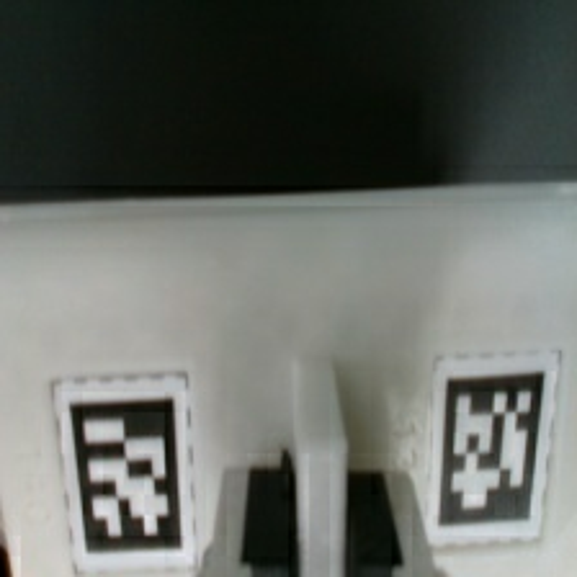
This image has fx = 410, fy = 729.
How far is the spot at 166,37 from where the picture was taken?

About 11.4 centimeters.

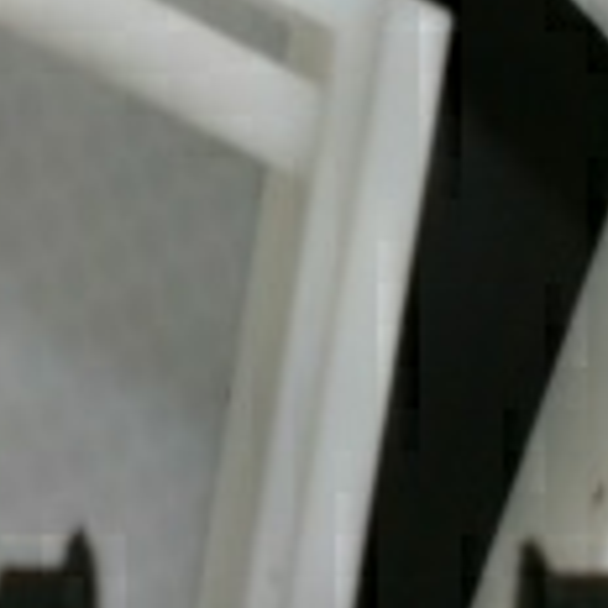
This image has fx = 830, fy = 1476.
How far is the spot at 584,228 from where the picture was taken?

About 14.8 centimeters.

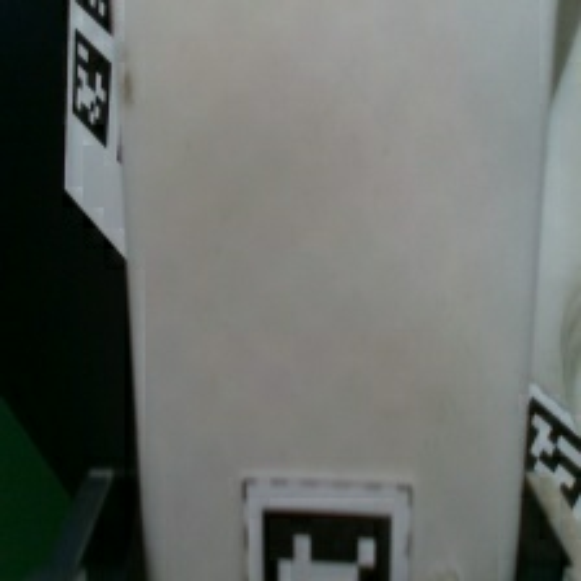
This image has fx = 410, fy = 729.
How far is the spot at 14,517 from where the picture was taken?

About 54.6 centimeters.

